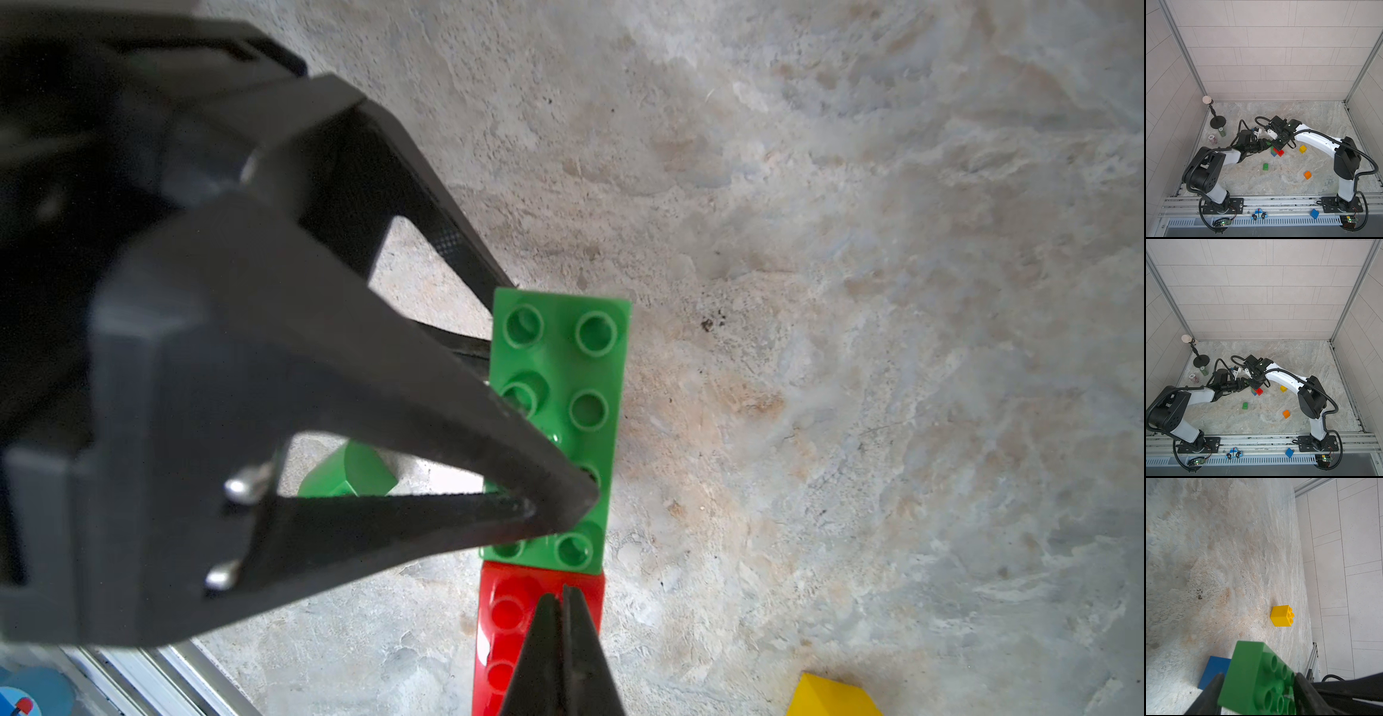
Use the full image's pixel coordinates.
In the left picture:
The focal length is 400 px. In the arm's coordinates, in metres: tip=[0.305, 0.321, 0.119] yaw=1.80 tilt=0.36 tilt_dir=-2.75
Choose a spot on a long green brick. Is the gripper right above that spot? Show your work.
Long green brick: pixel (561, 398)
Going straight down, the gripper lands at: (558, 584)
Offset right in the picture ≈ 0.000 m
Offset up in the picture ≈ 0.046 m
Picture right, in the arm's axes = (cos(yaw), sin(yaw)) = (cos(1.80), sin(1.80)) = (-0.227, 0.974)
Picture up, in the arm's axes = (-sin(yaw), cos(yaw)) = (-0.974, -0.227)
Move = offset right * picture right + offset up * picture up = 0.000 * (-0.227, 0.974) + 0.046 * (-0.974, -0.227) = (-0.045, -0.010) m
Goal = tip + move = (0.305, 0.321) + (-0.045, -0.010) = (0.260, 0.311) m
Distance to move = sqrt((-0.045)^2 + (-0.010)^2) = 0.046 m
Lined up (within 0.02 m)? 0.046 >= 0.02, so no
